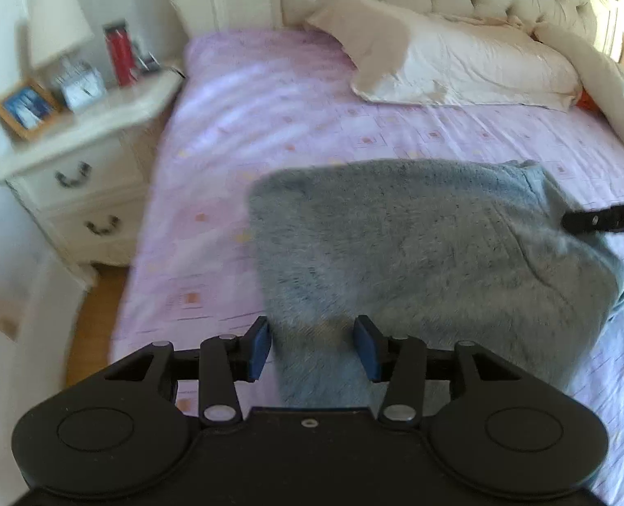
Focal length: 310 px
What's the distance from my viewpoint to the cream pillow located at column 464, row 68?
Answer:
About 42 cm
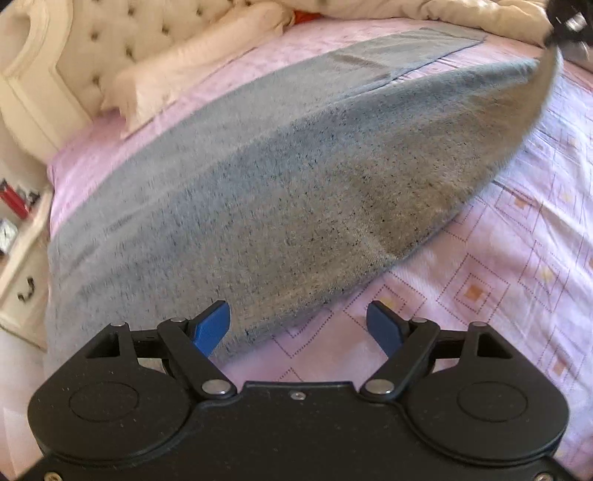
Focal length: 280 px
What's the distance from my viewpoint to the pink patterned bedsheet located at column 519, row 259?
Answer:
About 13 cm
